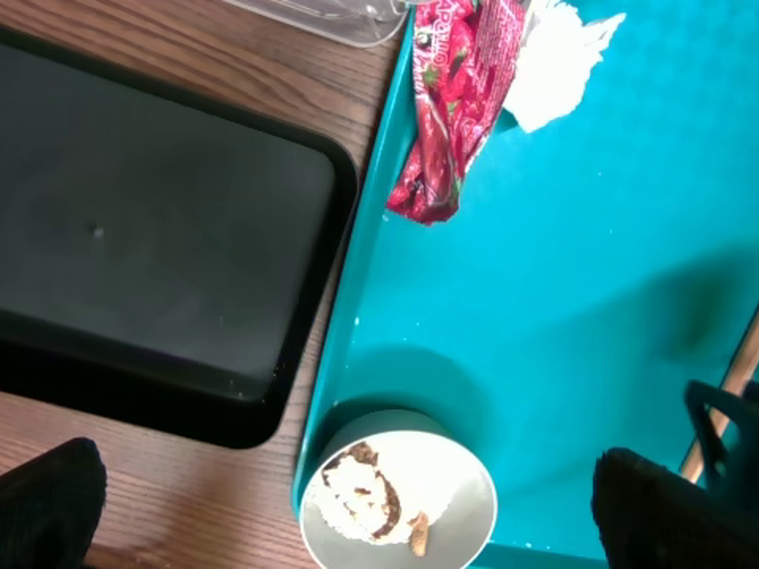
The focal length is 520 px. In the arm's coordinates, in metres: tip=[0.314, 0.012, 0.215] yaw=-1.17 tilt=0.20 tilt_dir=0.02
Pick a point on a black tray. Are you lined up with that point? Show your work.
Black tray: pixel (94, 229)
Spot straight below the gripper: (322, 245)
Offset right in the picture ~ -0.132 m
Offset up in the picture ~ 0.009 m
Picture right, in the arm's axes = (cos(yaw), sin(yaw)) = (cos(-1.17), sin(-1.17)) = (0.390, -0.921)
Picture up, in the arm's axes = (-sin(yaw), cos(yaw)) = (0.921, 0.390)
Move = offset right * picture right + offset up * picture up = -0.132 * (0.390, -0.921) + 0.009 * (0.921, 0.390) = (-0.043, 0.125) m
Target = tip + move = (0.314, 0.012) + (-0.043, 0.125) = (0.271, 0.137) m
Length of the move = sqrt((-0.043)**2 + 0.125**2) = 0.132 m
Lined up (within 0.02 m)? 0.132 >= 0.02, so no
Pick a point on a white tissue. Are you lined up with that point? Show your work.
White tissue: pixel (565, 45)
Spot straight below the gripper: (322, 245)
Offset right in the picture ~ 0.118 m
Offset up in the picture ~ 0.107 m
Picture right, in the arm's axes = (cos(yaw), sin(yaw)) = (cos(-1.17), sin(-1.17)) = (0.390, -0.921)
Picture up, in the arm's axes = (-sin(yaw), cos(yaw)) = (0.921, 0.390)
Move = offset right * picture right + offset up * picture up = 0.118 * (0.390, -0.921) + 0.107 * (0.921, 0.390) = (0.145, -0.067) m
Target = tip + move = (0.314, 0.012) + (0.145, -0.067) = (0.459, -0.055) m
Length of the move = sqrt(0.145**2 + (-0.067)**2) = 0.160 m
Lined up (within 0.02 m)? 0.160 >= 0.02, so no
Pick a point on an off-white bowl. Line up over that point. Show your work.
Off-white bowl: pixel (464, 528)
Spot straight below the gripper: (322, 245)
Offset right in the picture ~ 0.094 m
Offset up in the picture ~ -0.186 m
Picture right, in the arm's axes = (cos(yaw), sin(yaw)) = (cos(-1.17), sin(-1.17)) = (0.390, -0.921)
Picture up, in the arm's axes = (-sin(yaw), cos(yaw)) = (0.921, 0.390)
Move = offset right * picture right + offset up * picture up = 0.094 * (0.390, -0.921) + (-0.186) * (0.921, 0.390) = (-0.135, -0.159) m
Target = tip + move = (0.314, 0.012) + (-0.135, -0.159) = (0.179, -0.147) m
Length of the move = sqrt((-0.135)**2 + (-0.159)**2) = 0.209 m
Lined up before moving (within 0.02 m)? 0.209 >= 0.02, so no
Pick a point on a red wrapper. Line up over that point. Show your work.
Red wrapper: pixel (467, 33)
Spot straight below the gripper: (322, 245)
Offset right in the picture ~ 0.072 m
Offset up in the picture ~ 0.113 m
Picture right, in the arm's axes = (cos(yaw), sin(yaw)) = (cos(-1.17), sin(-1.17)) = (0.390, -0.921)
Picture up, in the arm's axes = (-sin(yaw), cos(yaw)) = (0.921, 0.390)
Move = offset right * picture right + offset up * picture up = 0.072 * (0.390, -0.921) + 0.113 * (0.921, 0.390) = (0.132, -0.022) m
Target = tip + move = (0.314, 0.012) + (0.132, -0.022) = (0.446, -0.010) m
Length of the move = sqrt(0.132**2 + (-0.022)**2) = 0.134 m
Lined up before moving (within 0.02 m)? 0.134 >= 0.02, so no
